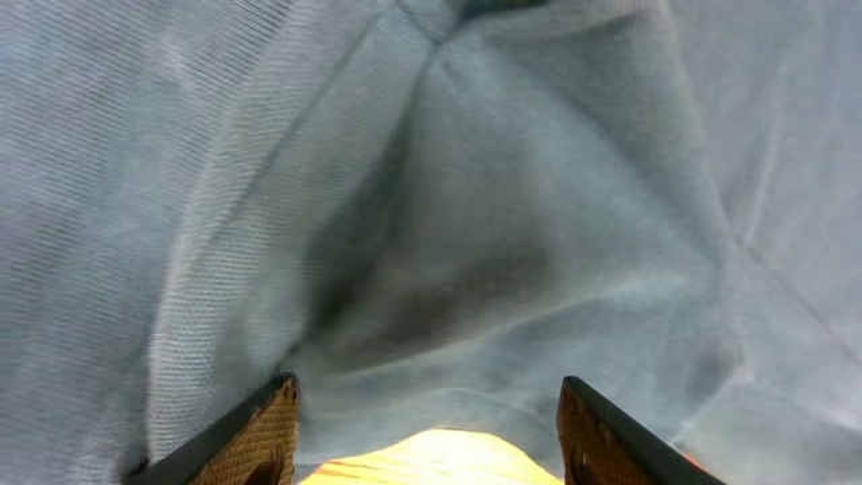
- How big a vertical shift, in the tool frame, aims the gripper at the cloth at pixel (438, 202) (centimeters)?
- Up 2.1 cm.
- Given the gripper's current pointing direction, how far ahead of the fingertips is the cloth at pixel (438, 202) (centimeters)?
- Around 6.4 cm.
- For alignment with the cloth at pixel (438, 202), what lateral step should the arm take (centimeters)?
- Right 0.3 cm.
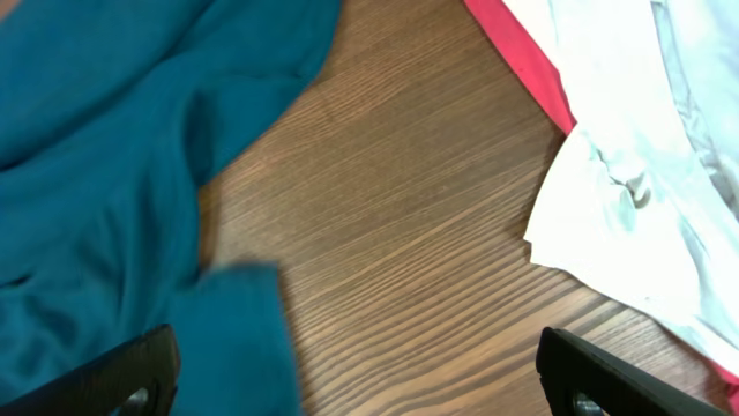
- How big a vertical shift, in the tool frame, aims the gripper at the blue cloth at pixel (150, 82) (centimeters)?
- Up 3.2 cm.
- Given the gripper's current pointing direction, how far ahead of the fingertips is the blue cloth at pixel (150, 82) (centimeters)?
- Around 29.6 cm.
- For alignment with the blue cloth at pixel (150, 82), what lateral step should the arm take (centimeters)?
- Left 20.6 cm.
